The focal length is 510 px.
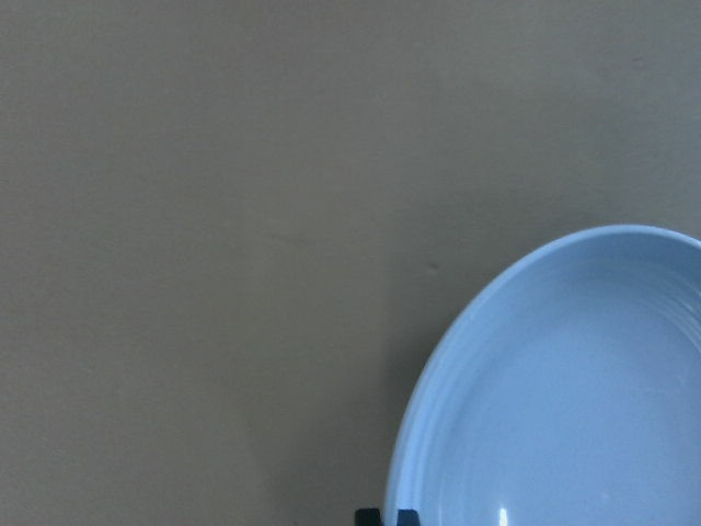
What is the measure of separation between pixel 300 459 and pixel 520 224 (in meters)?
0.12

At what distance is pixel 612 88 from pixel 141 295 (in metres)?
0.21

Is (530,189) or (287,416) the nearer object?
(287,416)

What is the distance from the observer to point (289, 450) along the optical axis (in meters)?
0.19

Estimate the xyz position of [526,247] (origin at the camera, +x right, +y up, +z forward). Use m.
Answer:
(0.071, 0.008, 0.206)

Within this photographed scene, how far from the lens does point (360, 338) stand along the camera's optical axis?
19.2 centimetres

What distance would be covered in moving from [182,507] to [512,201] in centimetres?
16.9

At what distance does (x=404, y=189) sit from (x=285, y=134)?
5.0cm

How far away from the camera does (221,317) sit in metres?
0.18

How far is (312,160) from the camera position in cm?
19.3

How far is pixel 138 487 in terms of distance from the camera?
177mm

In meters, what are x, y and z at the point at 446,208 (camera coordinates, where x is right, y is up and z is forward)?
(0.038, 0.023, 0.201)

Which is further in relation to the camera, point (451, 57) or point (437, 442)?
point (451, 57)

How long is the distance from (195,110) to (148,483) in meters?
0.13

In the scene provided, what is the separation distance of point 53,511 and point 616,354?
211 millimetres

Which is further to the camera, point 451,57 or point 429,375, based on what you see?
point 451,57

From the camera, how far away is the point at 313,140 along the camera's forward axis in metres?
0.19

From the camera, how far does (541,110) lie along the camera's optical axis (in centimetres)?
21.0

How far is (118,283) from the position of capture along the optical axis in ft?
0.59

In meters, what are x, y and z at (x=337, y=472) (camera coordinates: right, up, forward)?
(-0.005, -0.077, 0.189)

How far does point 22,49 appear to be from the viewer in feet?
0.59
